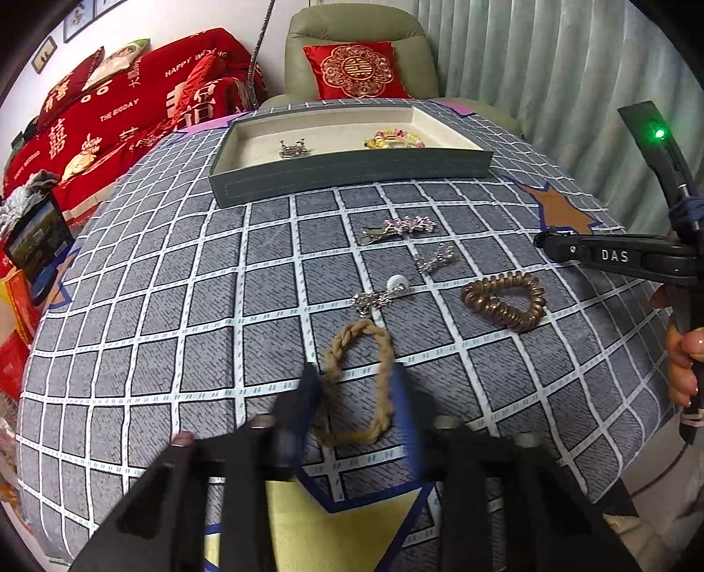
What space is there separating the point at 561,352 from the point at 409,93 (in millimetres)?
1348

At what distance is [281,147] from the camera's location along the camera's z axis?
0.297 m

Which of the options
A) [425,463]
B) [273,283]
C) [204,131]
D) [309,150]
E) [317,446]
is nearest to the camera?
[425,463]

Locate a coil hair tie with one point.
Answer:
[503,298]

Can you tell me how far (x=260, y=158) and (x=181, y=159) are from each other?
0.175 metres

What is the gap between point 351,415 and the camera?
0.119 meters

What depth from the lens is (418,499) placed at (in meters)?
0.094

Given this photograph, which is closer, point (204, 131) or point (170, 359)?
point (170, 359)

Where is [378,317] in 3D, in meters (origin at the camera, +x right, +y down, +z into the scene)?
(0.013, 0.009, 0.152)

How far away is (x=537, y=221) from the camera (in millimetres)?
221

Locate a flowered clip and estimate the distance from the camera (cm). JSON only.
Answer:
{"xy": [397, 229], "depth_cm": 19.1}

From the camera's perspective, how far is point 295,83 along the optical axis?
94.8 cm

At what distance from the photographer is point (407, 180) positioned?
0.811ft

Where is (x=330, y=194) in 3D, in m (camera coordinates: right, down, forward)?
(-0.022, -0.095, 0.228)

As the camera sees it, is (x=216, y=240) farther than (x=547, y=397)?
Yes

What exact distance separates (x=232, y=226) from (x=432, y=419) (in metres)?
0.201

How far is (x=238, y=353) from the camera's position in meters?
0.136

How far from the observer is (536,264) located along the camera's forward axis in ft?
0.596

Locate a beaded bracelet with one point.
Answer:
[393, 139]

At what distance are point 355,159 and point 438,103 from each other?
0.549m
